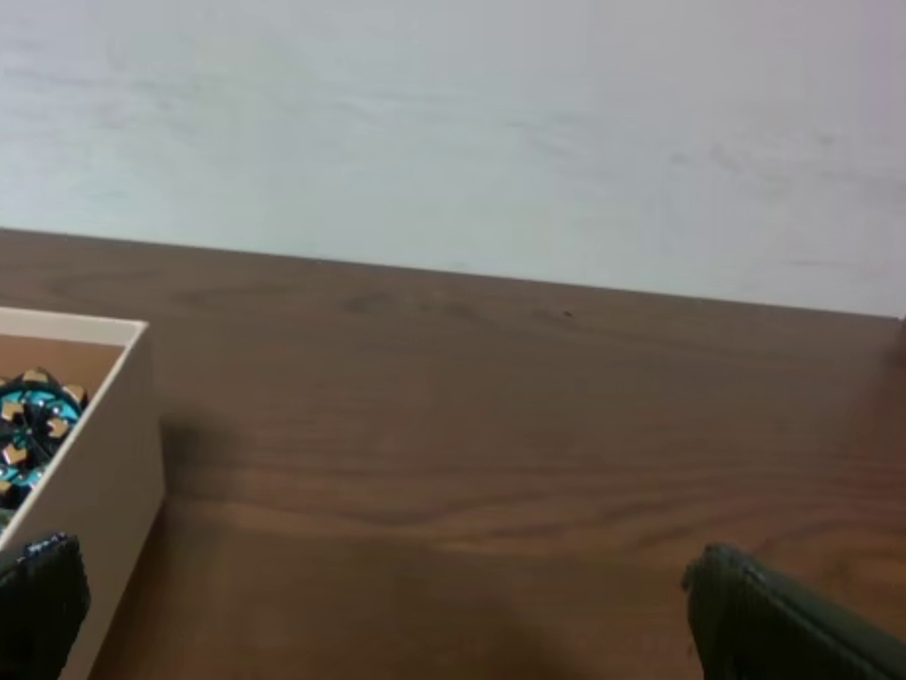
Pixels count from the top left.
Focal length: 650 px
The toy located at (12, 427) is at a depth of 22.3 cm.
Compared with the jaws, the toy located at (12, 427) is off to the left.
